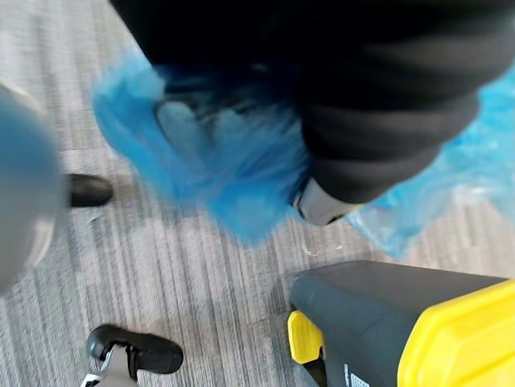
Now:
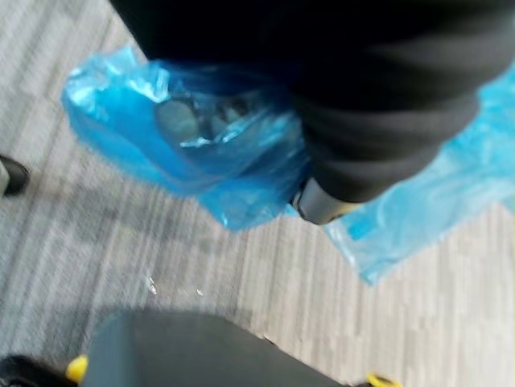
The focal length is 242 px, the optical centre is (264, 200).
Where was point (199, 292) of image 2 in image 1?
[338, 247]
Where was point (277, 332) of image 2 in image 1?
[406, 261]
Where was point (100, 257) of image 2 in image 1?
[271, 241]
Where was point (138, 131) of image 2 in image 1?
moved
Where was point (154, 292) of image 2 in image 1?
[312, 255]
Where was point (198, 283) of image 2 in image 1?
[336, 240]
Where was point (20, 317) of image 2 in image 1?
[246, 294]
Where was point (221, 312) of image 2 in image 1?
[360, 256]
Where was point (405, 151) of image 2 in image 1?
on the gripper
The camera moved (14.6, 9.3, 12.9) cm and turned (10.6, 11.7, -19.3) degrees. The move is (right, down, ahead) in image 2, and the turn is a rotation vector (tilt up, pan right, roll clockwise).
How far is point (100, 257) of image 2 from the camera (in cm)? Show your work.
In image 1: (271, 241)
Lens distortion: small
Corrected for the turn = (271, 241) rotated by (-10.6, -11.7, 19.3) degrees = (198, 281)
Parallax in x = 198 − 100 = 98 px
Pixels from centre = 198 − 264 = -66 px
Depth = (focal length × move right − pixels from centre × move ahead) ÷ parallax = (242 × 14.6 − (-66) × 12.9) ÷ 98 = (3533.2 − (-851.4)) ÷ 98 = 4384.6 ÷ 98 = 44.7 cm
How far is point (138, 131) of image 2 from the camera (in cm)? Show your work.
In image 1: it moved, so can't triangulate
Estimated depth ≈ 7.3 cm
